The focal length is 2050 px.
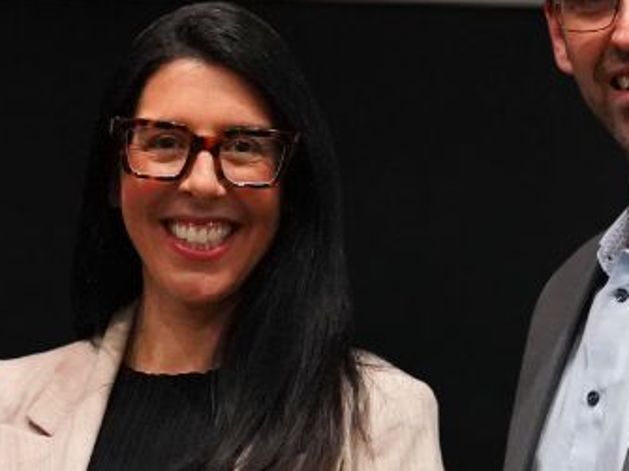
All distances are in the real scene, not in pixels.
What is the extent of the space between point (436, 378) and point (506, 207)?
0.34m

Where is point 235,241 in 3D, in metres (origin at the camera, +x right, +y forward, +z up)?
(-0.10, 2.49, -0.01)

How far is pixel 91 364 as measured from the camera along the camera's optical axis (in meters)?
2.58

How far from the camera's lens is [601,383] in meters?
2.54

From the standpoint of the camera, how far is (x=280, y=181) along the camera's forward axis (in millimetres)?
2527

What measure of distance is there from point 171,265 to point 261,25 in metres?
0.32

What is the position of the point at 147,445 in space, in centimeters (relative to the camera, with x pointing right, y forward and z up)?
(-20, 249, -26)

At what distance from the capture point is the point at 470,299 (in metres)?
3.78

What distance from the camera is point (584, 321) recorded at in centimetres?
272

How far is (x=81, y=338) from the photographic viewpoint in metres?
2.67

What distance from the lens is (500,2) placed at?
384 centimetres

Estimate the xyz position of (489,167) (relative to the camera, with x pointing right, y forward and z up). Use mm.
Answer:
(318, 3779, 124)

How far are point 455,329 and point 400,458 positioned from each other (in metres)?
1.33

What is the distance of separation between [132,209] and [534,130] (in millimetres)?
1435

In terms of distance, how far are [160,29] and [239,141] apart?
18cm

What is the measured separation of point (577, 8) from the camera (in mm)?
2552

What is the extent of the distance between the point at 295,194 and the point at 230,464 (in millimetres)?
362

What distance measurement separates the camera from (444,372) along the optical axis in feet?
12.4
